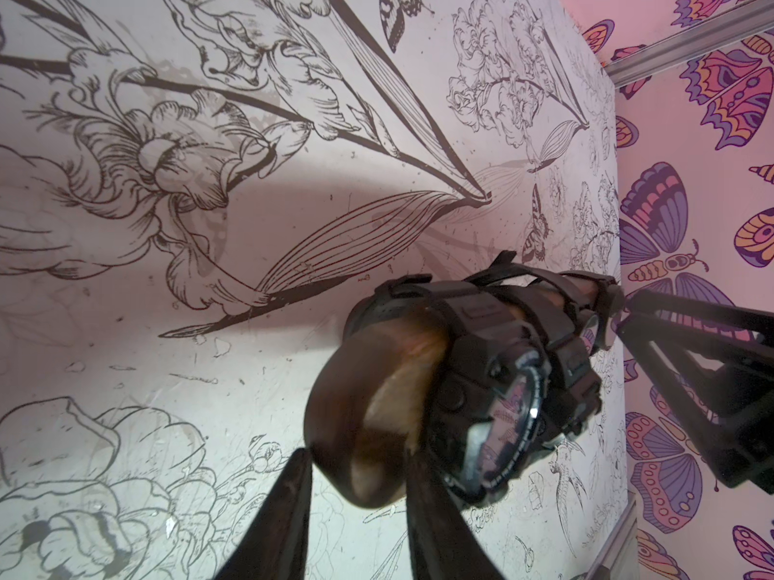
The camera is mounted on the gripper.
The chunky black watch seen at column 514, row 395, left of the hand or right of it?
right
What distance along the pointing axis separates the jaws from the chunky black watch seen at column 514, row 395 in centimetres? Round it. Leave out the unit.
1
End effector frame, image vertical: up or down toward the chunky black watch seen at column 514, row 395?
up
